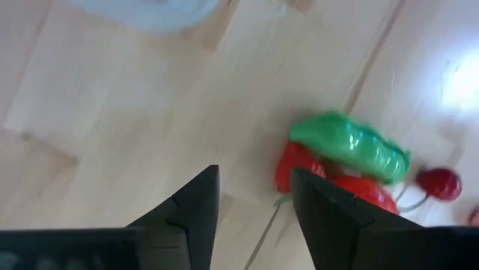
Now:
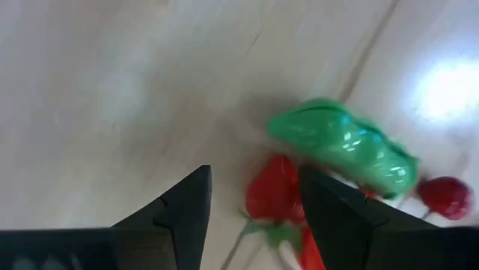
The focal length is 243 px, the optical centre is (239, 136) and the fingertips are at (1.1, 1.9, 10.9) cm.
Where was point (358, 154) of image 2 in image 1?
[360, 152]
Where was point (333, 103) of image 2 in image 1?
[338, 116]
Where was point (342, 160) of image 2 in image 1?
[348, 156]
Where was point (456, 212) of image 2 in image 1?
[449, 197]
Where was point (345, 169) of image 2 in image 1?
[350, 162]
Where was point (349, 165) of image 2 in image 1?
[353, 159]
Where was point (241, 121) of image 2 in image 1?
[270, 126]
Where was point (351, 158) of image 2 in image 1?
[354, 155]
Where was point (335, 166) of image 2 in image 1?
[343, 159]
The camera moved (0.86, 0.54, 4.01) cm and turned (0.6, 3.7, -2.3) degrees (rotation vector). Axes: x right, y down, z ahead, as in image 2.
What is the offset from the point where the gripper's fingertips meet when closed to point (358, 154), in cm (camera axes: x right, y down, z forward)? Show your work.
Same point in image 1: (360, 152)
Lens distortion: small
Without the rotation = (360, 152) rotated by (-0.6, -3.7, 2.3) degrees = (340, 158)
Shift in x = 340 - 358 = -18 px
Pixels from centre = 340 - 239 = 101 px
Depth = (focal length × move right - pixels from centre × move ahead) / shift = (243 × 0.86 - 101 × 4.01) / (-18) = (208.98 - 405.01) / (-18) = -196.03 / (-18) = 10.9 cm
Right of the camera = (x - centre x) × depth / focal length = (358 - 239) × 10.9 / 243 = 5.3 cm
Down from the camera = (y - centre y) × depth / focal length = (154 - 136) × 10.9 / 243 = 0.8 cm
Offset = (right, down, depth) - fingertips = (5.3, 0.8, 10.9) - (1.1, 1.9, 10.9) = (4.2, -1.1, 0.0) cm
Would closing now pinch that exact spot? maybe
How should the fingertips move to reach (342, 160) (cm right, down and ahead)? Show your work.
Same point in image 1: (348, 156)
Lens distortion: small
Without the rotation = (348, 156) rotated by (-0.6, -3.7, 2.3) degrees = (329, 162)
Shift in x = 329 - 342 = -13 px
Pixels from centre = 329 - 239 = 90 px
Depth = (focal length × move right - pixels from centre × move ahead) / shift = (243 × 0.86 - 90 × 4.01) / (-13) = (208.98 - 360.9) / (-13) = -151.92 / (-13) = 11.7 cm
Right of the camera = (x - centre x) × depth / focal length = (342 - 239) × 11.7 / 243 = 5.0 cm
Down from the camera = (y - centre y) × depth / focal length = (160 - 136) × 11.7 / 243 = 1.2 cm
Offset = (right, down, depth) - fingertips = (5.0, 1.2, 11.7) - (1.1, 1.9, 10.9) = (3.9, -0.7, 0.8) cm
Would closing now pinch that exact spot? maybe
